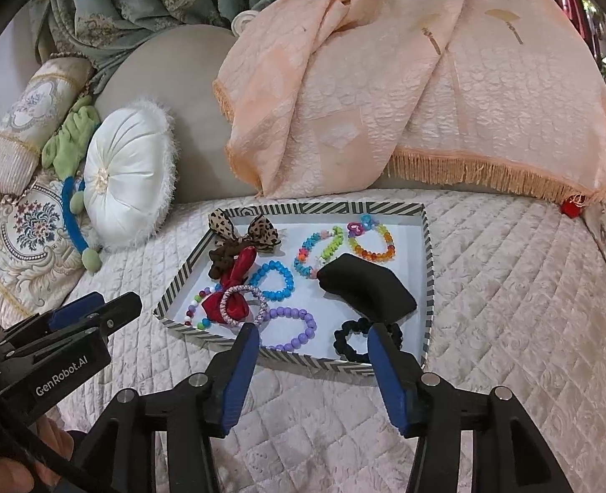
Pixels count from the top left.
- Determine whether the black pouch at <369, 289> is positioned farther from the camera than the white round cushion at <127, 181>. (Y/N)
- N
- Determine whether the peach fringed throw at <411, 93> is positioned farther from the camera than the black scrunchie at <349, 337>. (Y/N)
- Y
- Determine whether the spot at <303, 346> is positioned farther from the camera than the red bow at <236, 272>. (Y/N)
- N
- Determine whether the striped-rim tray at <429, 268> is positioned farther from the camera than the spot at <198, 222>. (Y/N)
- N
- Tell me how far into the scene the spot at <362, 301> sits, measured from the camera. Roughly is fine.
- 26 centimeters
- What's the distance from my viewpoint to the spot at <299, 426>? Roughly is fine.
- 19 centimeters
